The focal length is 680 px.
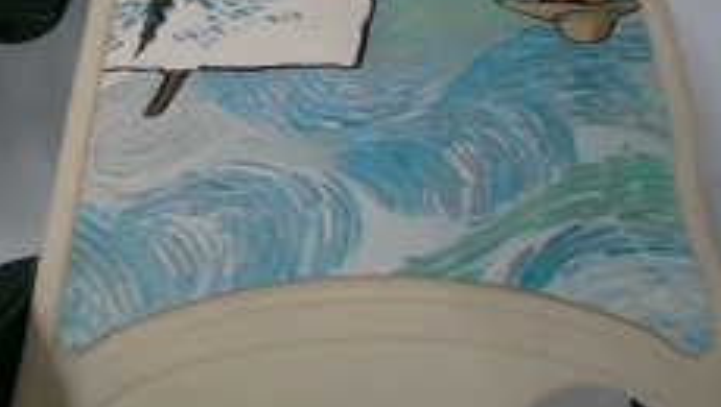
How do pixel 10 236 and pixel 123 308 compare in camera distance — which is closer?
pixel 123 308

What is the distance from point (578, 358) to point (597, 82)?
31mm

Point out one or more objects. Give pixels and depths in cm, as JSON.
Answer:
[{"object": "case", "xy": [374, 333], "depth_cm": 6.7}]

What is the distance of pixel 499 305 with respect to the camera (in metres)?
0.068

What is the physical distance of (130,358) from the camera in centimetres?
6.5

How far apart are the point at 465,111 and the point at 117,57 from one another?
0.137 ft

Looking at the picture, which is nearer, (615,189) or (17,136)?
(615,189)

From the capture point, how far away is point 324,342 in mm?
66

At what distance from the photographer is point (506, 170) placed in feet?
0.243

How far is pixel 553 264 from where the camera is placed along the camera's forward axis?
7.0 cm

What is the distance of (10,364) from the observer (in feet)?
0.214

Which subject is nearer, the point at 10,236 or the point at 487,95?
the point at 487,95

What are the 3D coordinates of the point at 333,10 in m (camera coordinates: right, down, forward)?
(-0.003, -0.023, 0.084)

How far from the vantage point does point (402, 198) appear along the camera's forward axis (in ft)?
0.237

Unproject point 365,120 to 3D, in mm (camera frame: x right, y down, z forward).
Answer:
(0, -9, 77)

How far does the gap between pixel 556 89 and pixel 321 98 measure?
1.02 inches

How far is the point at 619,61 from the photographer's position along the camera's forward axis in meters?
0.081
